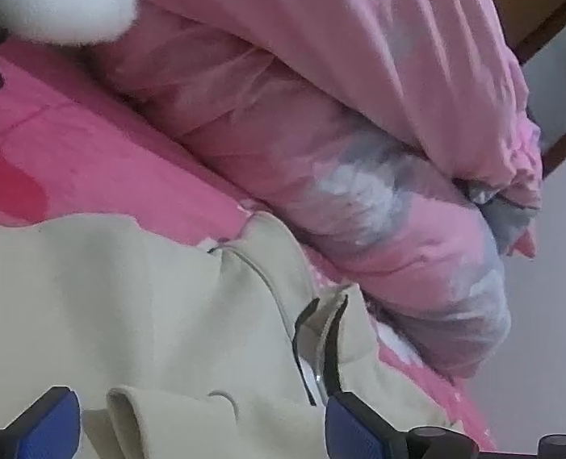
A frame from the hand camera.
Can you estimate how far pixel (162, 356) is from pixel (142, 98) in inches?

11.8 in

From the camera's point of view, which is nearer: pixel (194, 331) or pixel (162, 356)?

pixel (162, 356)

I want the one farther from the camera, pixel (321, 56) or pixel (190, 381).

pixel (321, 56)

